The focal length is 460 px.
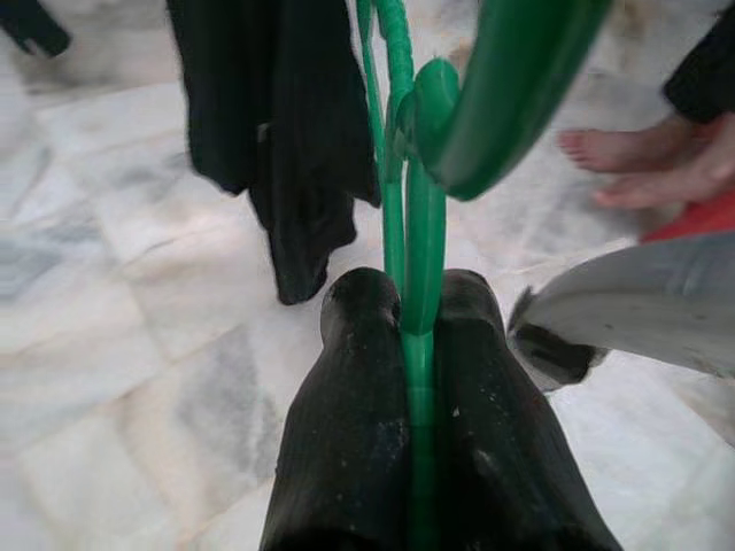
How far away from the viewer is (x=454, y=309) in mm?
77

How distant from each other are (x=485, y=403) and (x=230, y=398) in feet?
2.518

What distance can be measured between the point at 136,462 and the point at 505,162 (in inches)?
32.33

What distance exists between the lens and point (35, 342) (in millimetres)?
754

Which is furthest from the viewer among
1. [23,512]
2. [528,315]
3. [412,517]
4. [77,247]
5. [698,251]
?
[77,247]

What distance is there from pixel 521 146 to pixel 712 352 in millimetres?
285

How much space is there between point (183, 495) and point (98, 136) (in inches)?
26.31

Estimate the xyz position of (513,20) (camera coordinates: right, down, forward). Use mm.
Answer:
(19, -34, 61)

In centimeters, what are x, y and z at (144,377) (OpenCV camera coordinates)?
(-37.9, 16.6, 75.6)

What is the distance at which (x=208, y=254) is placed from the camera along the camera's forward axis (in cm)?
82.5

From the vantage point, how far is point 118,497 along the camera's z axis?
2.324ft

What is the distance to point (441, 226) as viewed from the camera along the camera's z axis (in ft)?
0.241

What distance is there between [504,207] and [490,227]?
0.055 meters

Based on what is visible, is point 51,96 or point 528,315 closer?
point 528,315

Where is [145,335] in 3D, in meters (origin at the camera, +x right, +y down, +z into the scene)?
(-0.386, 0.099, 0.774)

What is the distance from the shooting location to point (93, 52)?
90.9 cm

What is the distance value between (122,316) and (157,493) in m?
0.294

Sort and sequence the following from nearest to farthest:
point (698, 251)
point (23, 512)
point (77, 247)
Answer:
1. point (698, 251)
2. point (23, 512)
3. point (77, 247)

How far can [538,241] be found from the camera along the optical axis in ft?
2.940

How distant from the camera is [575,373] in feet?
1.334

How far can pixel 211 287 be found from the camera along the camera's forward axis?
2.653ft

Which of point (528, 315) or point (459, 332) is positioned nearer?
point (459, 332)

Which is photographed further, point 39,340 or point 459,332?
point 39,340
